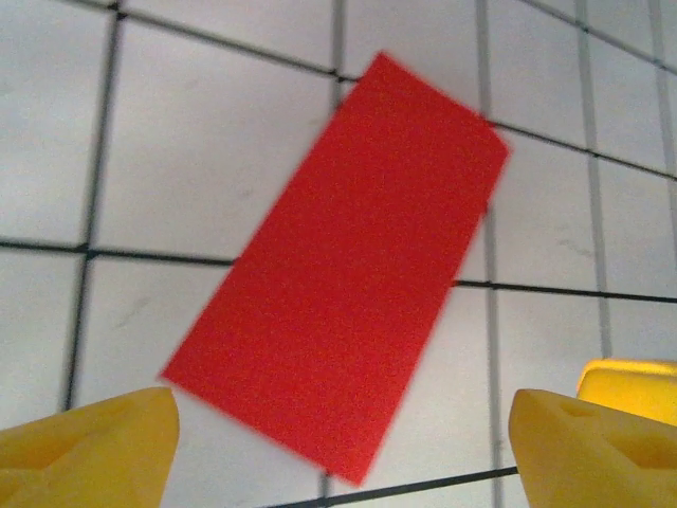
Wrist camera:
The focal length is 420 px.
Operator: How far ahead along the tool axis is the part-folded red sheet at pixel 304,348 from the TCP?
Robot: Around 7.9 centimetres forward.
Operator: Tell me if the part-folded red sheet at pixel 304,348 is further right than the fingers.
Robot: No.
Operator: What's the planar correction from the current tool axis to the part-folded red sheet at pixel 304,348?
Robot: It's 1.6 centimetres left and 4.6 centimetres down in the gripper's frame.
